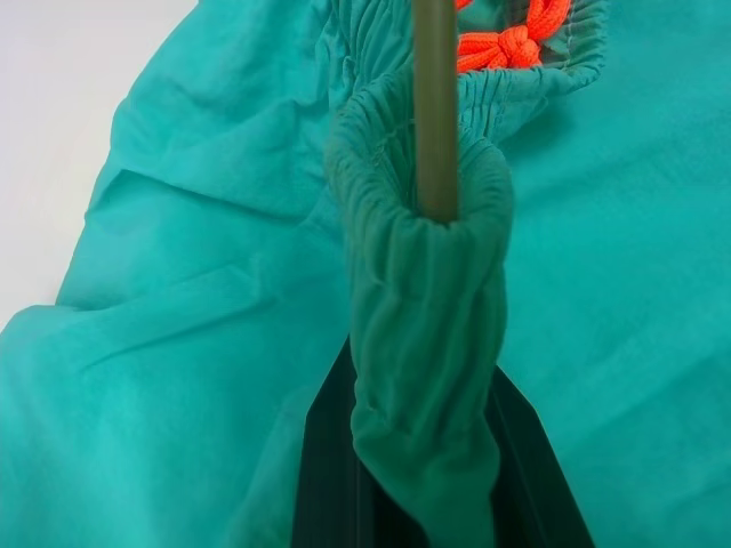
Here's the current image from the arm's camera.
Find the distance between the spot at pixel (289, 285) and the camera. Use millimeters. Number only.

136

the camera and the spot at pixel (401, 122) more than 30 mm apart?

yes

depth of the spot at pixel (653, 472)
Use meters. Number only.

0.125

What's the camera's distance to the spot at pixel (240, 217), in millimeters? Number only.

141

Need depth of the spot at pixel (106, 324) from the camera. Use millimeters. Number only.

134

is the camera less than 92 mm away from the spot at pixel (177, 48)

no

